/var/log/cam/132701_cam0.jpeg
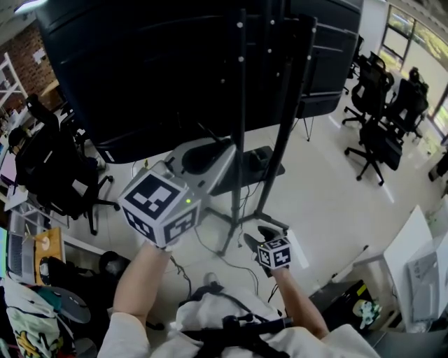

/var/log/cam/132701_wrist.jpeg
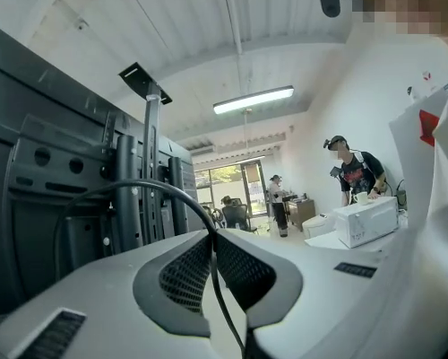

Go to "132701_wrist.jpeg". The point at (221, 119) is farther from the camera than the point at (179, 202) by 2.50 m.
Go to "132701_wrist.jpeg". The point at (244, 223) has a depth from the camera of 2.76 m.
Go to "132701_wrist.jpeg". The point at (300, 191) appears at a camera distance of 4.40 m.
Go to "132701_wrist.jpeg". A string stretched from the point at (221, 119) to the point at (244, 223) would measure 2.38 m.
